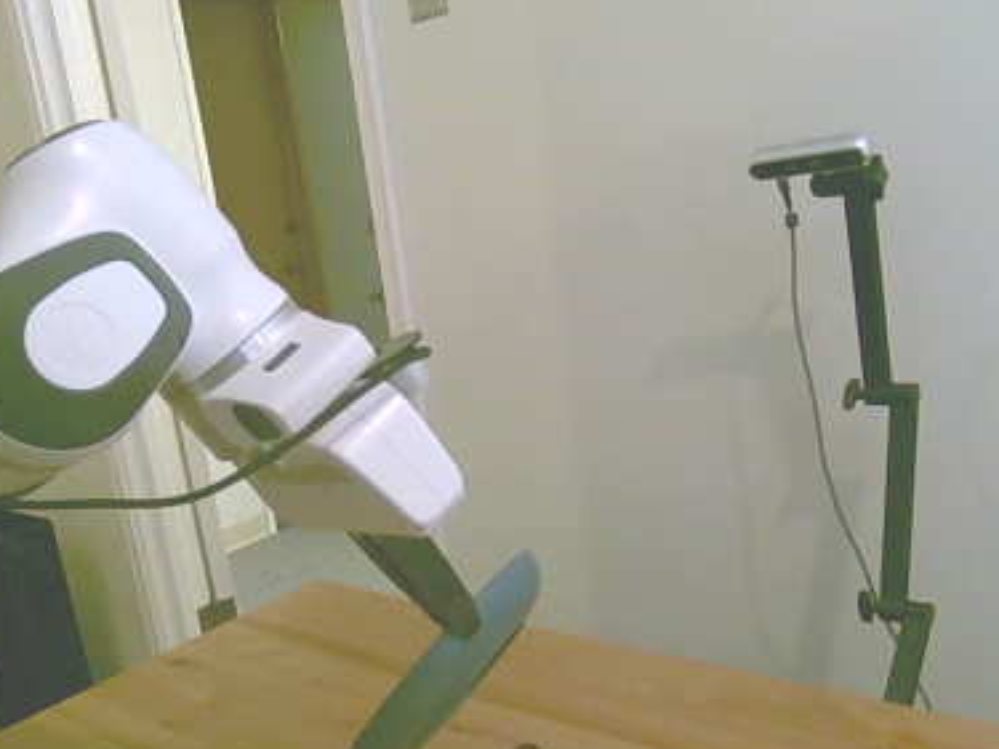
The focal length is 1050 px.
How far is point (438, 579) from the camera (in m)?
0.62
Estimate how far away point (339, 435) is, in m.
0.51
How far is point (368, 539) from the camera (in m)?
0.61
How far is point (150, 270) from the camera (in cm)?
49.1
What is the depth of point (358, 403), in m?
0.51
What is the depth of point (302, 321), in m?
0.55
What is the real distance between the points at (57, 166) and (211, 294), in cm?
9.1
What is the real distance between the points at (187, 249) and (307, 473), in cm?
13.8
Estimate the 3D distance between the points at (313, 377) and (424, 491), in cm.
7.8
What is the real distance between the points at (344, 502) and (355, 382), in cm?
7.7
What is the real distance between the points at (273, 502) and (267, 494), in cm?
0.7
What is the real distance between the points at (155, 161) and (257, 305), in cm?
8.5
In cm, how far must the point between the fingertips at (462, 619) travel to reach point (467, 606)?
1.2
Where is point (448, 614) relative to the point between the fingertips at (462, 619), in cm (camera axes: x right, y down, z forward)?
-0.8, -0.5, -1.6
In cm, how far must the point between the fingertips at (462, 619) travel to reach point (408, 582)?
4.5
